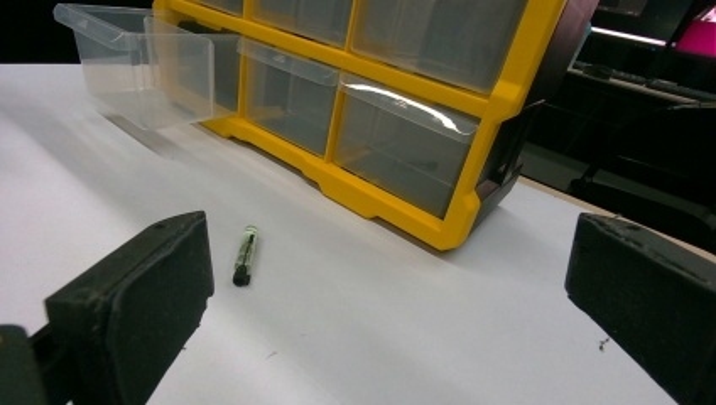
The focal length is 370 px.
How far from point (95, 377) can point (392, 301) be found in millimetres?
190

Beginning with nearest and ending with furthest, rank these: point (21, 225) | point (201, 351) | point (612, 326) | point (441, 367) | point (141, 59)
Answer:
point (612, 326)
point (201, 351)
point (441, 367)
point (21, 225)
point (141, 59)

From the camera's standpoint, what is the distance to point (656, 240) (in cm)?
7.5

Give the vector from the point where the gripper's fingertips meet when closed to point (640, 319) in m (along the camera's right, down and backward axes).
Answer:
(0.048, 0.017, 0.040)

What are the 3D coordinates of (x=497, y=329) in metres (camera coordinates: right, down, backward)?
(0.087, 0.080, -0.228)

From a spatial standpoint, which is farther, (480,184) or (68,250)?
(480,184)

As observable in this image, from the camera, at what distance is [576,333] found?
23.9cm

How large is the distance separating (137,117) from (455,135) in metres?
0.27

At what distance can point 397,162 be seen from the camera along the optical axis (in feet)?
0.95

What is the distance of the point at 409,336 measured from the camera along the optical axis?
0.21 m

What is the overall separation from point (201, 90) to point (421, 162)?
216mm

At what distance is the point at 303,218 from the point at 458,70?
156 millimetres

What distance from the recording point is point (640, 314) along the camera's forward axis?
0.07m

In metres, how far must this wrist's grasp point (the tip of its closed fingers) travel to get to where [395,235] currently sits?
0.19

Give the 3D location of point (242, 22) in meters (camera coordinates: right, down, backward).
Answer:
(-0.106, -0.165, -0.336)

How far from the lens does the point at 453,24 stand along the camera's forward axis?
0.23 metres

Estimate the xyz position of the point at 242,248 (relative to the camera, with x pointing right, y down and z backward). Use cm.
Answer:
(-7.4, 3.0, -23.7)

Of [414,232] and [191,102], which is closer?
[414,232]

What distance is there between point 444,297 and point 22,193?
29.5 cm

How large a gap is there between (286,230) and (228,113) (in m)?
0.17

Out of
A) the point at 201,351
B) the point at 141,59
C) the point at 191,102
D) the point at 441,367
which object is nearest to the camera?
the point at 201,351

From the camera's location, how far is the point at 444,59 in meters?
0.24

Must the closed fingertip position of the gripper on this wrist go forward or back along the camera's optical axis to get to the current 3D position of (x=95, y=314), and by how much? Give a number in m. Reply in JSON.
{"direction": "back", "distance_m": 0.060}

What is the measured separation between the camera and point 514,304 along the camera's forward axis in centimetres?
25.2

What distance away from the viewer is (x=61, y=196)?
0.834ft

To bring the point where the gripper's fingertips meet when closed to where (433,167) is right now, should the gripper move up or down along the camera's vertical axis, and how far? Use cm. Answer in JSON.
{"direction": "up", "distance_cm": 3.2}
